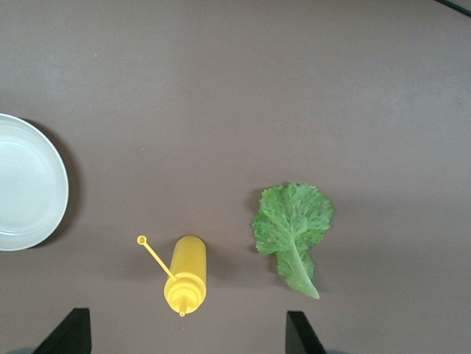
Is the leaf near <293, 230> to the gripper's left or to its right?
Hmm, right.
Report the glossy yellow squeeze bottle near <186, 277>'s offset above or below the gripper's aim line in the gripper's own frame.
The gripper should go 2.2 inches down.
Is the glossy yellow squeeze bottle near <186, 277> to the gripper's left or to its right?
Hmm, left.
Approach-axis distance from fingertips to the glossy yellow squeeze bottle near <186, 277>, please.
Approximately 8.3 inches.
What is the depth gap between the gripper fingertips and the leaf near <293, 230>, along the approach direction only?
Something like 12.4 inches.
